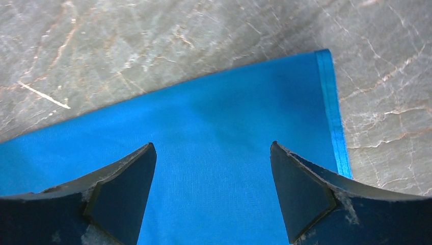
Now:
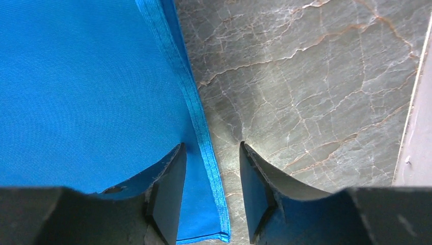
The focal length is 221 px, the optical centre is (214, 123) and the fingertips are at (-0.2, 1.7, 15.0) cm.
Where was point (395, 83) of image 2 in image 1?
out of view
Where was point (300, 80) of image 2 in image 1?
[385, 165]
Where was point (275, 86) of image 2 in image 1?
[362, 167]
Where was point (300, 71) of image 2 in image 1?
[384, 157]
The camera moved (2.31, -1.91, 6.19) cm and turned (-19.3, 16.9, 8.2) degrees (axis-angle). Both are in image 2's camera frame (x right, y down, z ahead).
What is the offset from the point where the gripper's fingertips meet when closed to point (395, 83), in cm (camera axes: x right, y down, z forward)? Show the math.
In image 1: out of view, so can't triangulate
Depth ≈ 13.9 cm
Right of the camera = (x − centre x) × depth / focal length = (395 − 214) × 13.9 / 221 = 11.4 cm
Down from the camera = (y − centre y) × depth / focal length = (83 − 123) × 13.9 / 221 = -2.5 cm
Offset = (right, down, depth) − fingertips = (11.4, -2.5, 13.9) − (-0.2, 1.7, 15.0) = (11.6, -4.2, -1.1) cm
Between the fingers? no
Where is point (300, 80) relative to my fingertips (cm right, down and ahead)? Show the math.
In image 1: (385, 165)
Lens distortion: small
Without the rotation = (385, 165) rotated by (19.3, -16.9, -8.2) degrees = (298, 72)
Shift in y = 72 − 80 = -8 px, too small to triangulate
Depth ≈ 13.4 cm
Right of the camera = (x − centre x) × depth / focal length = (300 − 214) × 13.4 / 221 = 5.2 cm
Down from the camera = (y − centre y) × depth / focal length = (80 − 123) × 13.4 / 221 = -2.6 cm
Offset = (right, down, depth) − fingertips = (5.2, -2.6, 13.4) − (-0.2, 1.7, 15.0) = (5.4, -4.3, -1.6) cm
Between the fingers? no
